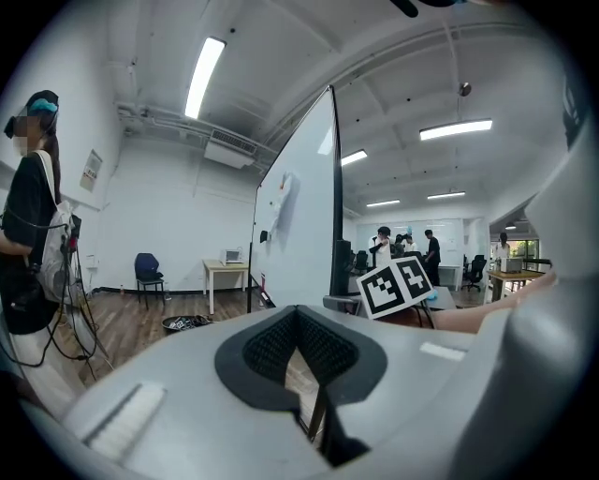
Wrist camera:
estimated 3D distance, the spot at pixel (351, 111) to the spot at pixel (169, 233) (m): 4.2
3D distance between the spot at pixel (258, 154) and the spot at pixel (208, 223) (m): 1.9
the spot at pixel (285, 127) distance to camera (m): 2.4
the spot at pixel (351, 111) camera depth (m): 2.0
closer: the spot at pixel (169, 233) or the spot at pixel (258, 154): spot at pixel (169, 233)
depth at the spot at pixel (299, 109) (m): 1.8
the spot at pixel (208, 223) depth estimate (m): 2.7
